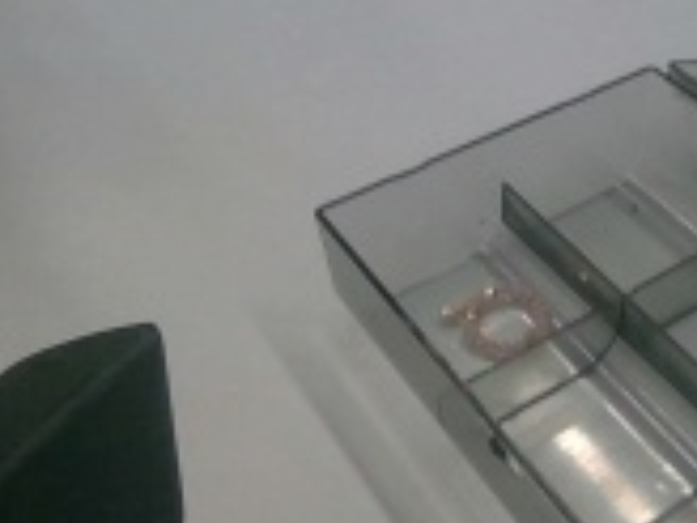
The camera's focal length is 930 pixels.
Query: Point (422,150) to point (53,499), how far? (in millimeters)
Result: 283 millimeters
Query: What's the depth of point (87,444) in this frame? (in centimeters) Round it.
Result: 8 centimeters
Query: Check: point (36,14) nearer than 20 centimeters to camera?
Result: nope
